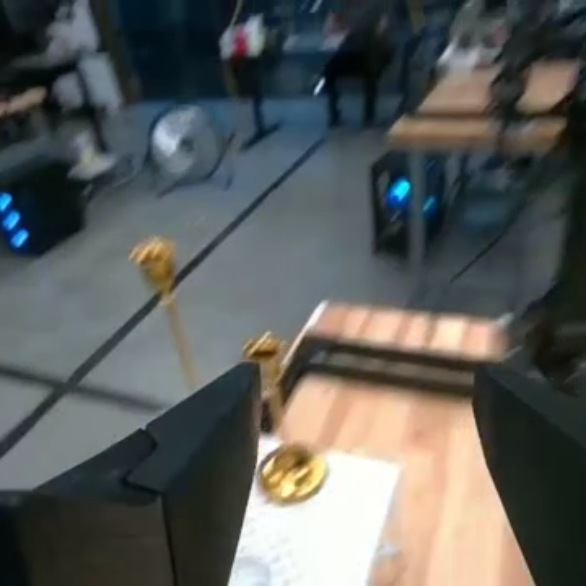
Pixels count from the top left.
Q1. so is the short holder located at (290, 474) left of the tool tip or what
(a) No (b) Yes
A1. (b) Yes

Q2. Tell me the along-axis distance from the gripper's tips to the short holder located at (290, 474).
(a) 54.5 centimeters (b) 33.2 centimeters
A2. (b) 33.2 centimeters

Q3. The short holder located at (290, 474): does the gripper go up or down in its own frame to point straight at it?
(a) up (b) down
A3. (b) down

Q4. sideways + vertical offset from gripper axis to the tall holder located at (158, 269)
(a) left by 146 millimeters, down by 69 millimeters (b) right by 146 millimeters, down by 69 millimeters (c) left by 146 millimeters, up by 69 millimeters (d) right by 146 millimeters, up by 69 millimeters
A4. (a) left by 146 millimeters, down by 69 millimeters

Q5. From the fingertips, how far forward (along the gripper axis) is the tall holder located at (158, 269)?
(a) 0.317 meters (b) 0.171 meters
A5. (a) 0.317 meters

